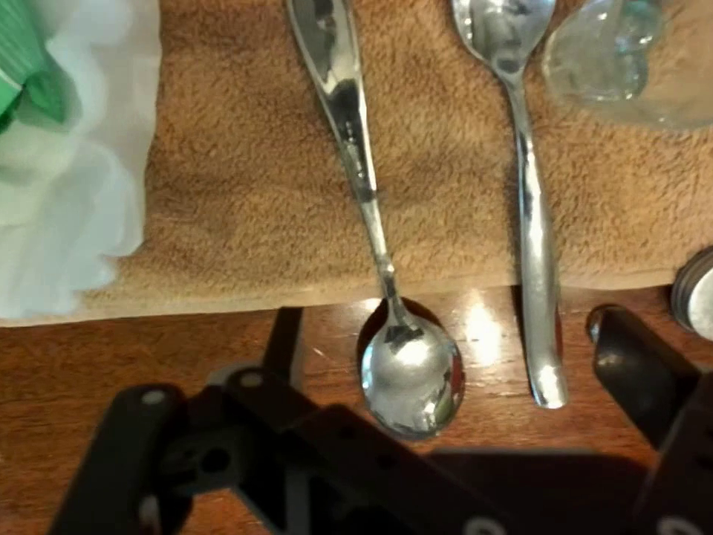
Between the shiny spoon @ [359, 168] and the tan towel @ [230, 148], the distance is 5.0 centimeters.
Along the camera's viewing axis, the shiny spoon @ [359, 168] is 20.9 centimeters out.
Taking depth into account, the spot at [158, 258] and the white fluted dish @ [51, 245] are 4.4 centimeters apart.
